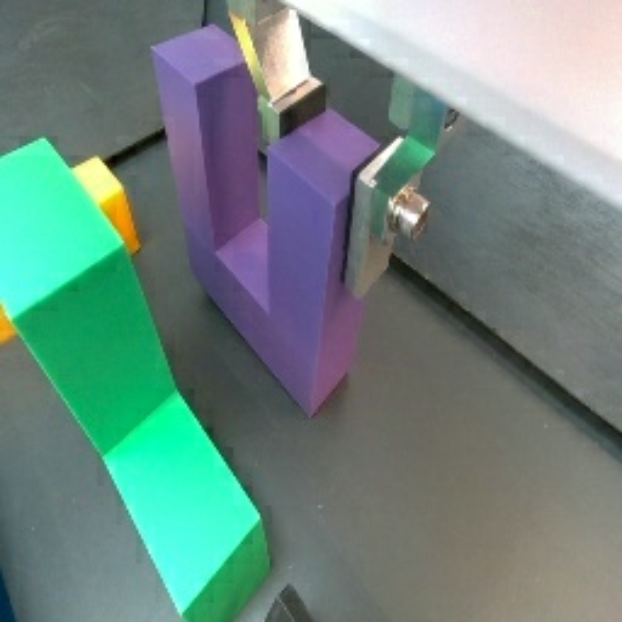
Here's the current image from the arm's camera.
From the camera, how far is the spot at pixel <470, 397>? Answer in centimetres. Round it. Answer: 19 centimeters
Tell me the distance from the viewpoint to the spot at pixel <86, 394>. Answer in centimetres. Round it. Answer: 11 centimeters
Find a green block and give the pixel. If something is missing from the image, reply "can't see it". Answer: <108, 365>
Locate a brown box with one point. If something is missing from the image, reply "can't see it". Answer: can't see it
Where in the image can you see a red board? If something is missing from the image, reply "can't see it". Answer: can't see it
